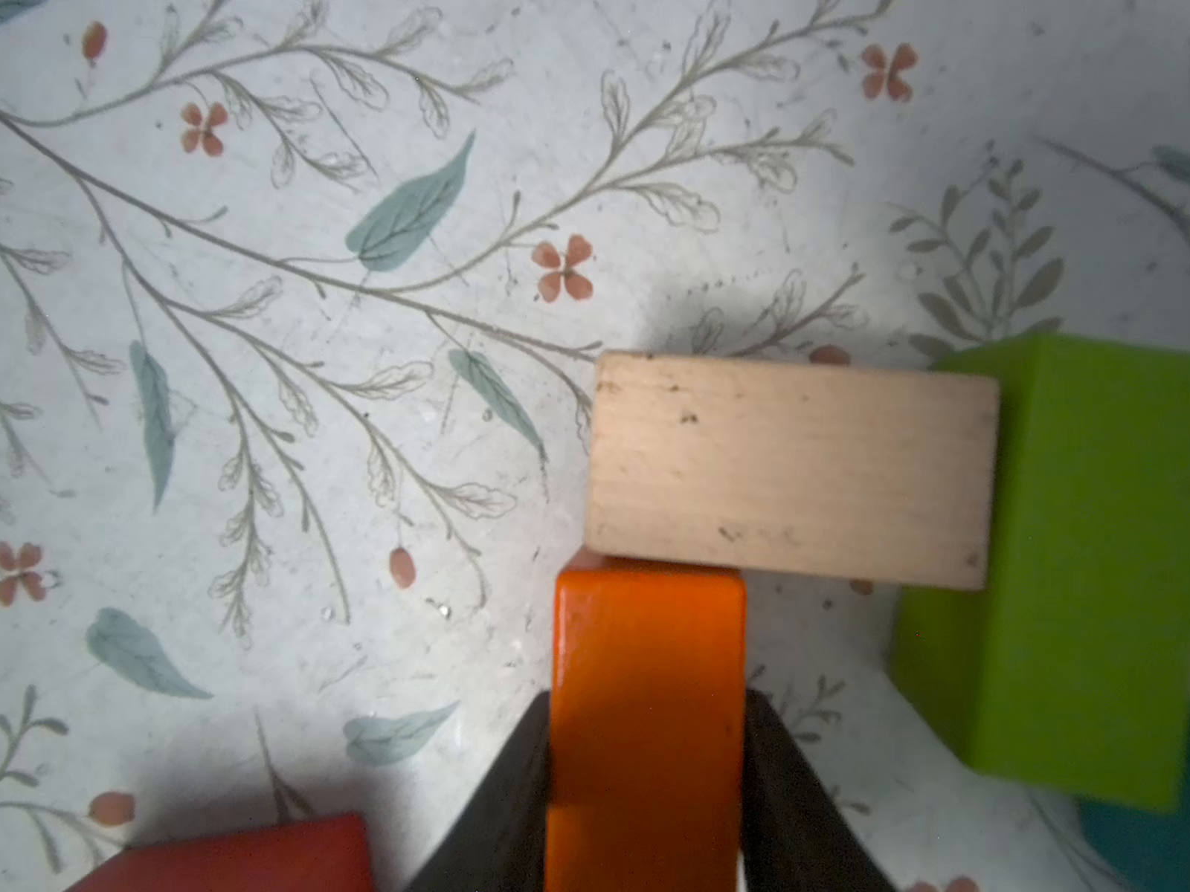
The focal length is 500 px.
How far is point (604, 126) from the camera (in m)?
0.106
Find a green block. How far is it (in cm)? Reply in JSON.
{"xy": [1068, 563], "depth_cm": 7.1}
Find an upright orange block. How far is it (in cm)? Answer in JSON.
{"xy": [648, 696], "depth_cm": 7.6}
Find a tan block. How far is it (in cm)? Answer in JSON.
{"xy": [789, 466], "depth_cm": 7.4}
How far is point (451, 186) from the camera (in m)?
0.108
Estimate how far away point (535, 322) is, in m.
0.106
